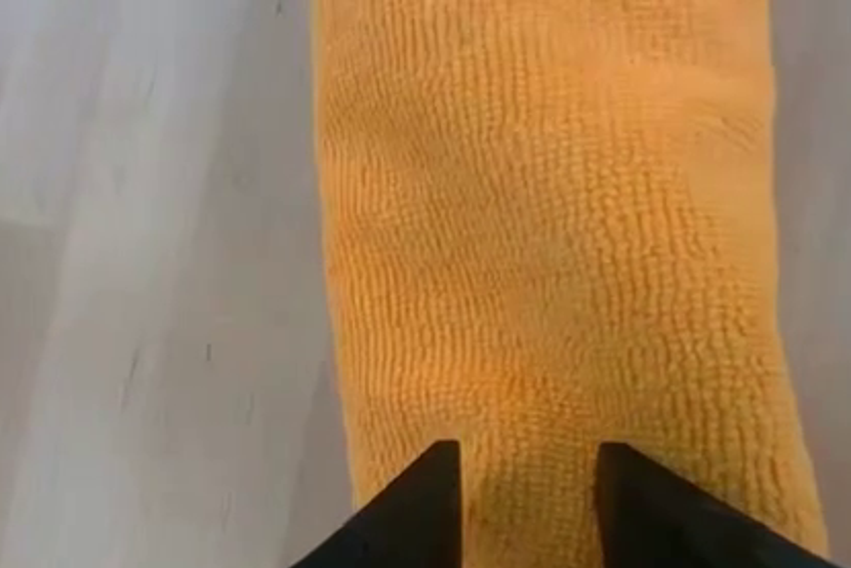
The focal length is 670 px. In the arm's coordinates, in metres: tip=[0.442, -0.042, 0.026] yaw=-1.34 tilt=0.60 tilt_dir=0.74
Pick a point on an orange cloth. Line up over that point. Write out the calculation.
Orange cloth: at (546, 126)
Where the gripper would land: (523, 483)
Gap right in the image ≈ 0.006 m
Gap up in the image ≈ 0.061 m
Image right, in the arm's axes = (cos(yaw), sin(yaw)) = (cos(-1.34), sin(-1.34)) = (0.229, -0.973)
Image up, in the arm's axes = (-sin(yaw), cos(yaw)) = (0.973, 0.229)
Move = gap right × image right + gap up × image up = 0.006 × (0.229, -0.973) + 0.061 × (0.973, 0.229) = (0.061, 0.008) m
Goal = tip + move = (0.442, -0.042) + (0.061, 0.008) = (0.503, -0.034) m
Distance to move = √(0.061² + 0.008²) = 0.062 m
Lined up before the move (within 0.02 m)? 0.062 ≥ 0.02, so no
